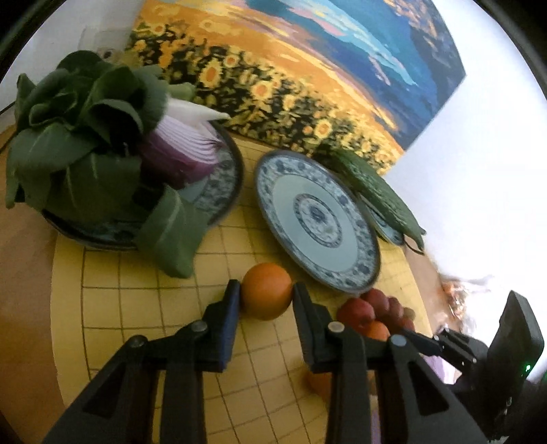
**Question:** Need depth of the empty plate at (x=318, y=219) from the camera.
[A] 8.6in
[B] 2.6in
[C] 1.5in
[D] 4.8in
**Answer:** [A]

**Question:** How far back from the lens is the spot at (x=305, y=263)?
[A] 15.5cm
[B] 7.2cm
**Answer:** [A]

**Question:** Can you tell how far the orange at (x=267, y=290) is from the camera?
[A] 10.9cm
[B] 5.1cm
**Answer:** [A]

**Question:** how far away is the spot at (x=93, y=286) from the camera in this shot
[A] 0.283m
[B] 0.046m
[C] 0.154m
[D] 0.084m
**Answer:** [D]

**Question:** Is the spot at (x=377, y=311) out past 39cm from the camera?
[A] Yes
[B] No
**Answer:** [B]

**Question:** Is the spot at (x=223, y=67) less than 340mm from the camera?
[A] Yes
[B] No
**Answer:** [A]

